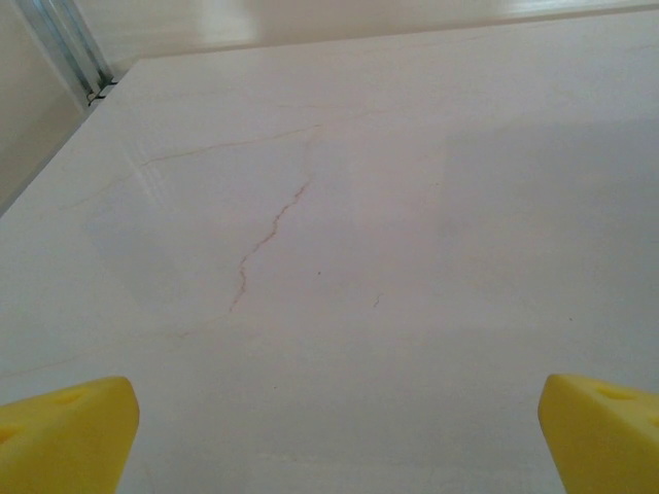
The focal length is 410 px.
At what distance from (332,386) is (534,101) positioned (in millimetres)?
244

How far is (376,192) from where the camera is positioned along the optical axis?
0.238 meters

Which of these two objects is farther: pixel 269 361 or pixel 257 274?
pixel 257 274

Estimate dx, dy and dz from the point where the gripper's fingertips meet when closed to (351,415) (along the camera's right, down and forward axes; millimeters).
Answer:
(7, 30, 62)

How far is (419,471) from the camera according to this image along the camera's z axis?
0.139 metres

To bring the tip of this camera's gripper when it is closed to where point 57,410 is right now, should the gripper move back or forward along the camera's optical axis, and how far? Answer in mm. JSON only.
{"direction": "back", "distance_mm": 19}

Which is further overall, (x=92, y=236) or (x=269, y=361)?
(x=92, y=236)

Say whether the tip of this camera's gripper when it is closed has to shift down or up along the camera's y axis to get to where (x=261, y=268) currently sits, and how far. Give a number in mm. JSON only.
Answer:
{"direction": "up", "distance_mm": 24}

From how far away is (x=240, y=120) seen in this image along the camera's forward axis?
0.314 metres

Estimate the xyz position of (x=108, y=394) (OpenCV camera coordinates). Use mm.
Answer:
(-47, 31, 85)

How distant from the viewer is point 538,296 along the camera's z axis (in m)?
0.179

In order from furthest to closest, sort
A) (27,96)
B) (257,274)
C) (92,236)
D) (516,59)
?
1. (27,96)
2. (516,59)
3. (92,236)
4. (257,274)

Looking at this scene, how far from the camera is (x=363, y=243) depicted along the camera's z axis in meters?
0.213

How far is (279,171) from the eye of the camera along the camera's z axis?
26.5cm

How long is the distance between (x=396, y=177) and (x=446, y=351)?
11.6cm

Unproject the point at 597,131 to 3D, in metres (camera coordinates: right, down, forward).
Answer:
(0.168, -0.072, 0.251)

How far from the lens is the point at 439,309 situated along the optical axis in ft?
0.596

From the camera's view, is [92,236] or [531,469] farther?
[92,236]

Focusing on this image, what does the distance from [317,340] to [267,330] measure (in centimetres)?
2.4

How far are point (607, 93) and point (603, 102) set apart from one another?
0.52 inches

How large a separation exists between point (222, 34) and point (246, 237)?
29.0 centimetres

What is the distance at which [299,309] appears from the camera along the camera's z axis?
7.52 inches

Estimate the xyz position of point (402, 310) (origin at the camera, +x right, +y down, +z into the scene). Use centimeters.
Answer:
(3.3, 2.9, 18.4)

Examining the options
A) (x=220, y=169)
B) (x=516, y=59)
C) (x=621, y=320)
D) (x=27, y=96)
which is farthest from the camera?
(x=27, y=96)

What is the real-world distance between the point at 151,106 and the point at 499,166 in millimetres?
289

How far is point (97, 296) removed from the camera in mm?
212

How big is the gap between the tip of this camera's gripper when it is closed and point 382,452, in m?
0.067
